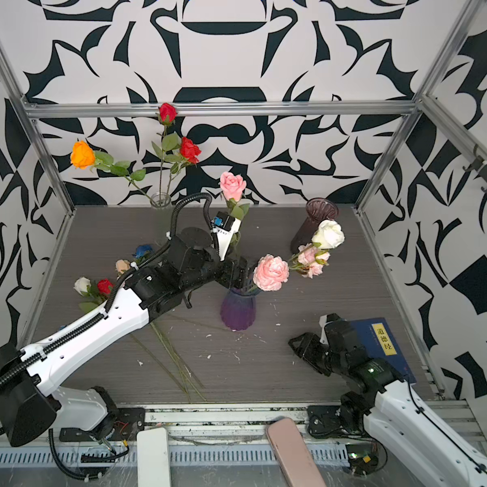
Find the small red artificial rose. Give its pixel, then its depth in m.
(167, 114), 0.895 m
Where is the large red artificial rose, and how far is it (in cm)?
(190, 151), 93.1 cm
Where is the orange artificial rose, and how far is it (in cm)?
(83, 154), 77.3 cm
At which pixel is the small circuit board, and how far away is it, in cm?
(363, 457), 72.0 cm
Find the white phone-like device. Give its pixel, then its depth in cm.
(153, 463), 66.1 cm
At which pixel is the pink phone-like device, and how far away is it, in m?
(299, 468), 0.677 m
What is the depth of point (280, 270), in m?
0.653
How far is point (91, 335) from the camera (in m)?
0.450
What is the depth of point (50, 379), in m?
0.416
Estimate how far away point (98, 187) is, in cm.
120.8
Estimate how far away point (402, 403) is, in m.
0.545
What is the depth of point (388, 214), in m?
1.124
